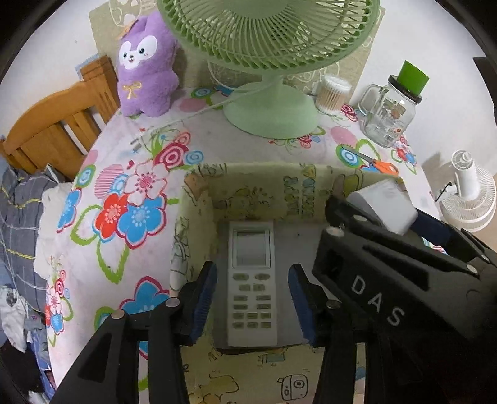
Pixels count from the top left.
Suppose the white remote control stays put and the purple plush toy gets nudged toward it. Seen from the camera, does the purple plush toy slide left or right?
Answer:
right
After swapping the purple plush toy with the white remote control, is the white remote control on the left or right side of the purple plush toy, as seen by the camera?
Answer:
left
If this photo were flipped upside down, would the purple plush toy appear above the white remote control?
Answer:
no
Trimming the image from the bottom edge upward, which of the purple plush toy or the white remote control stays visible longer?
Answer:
the purple plush toy
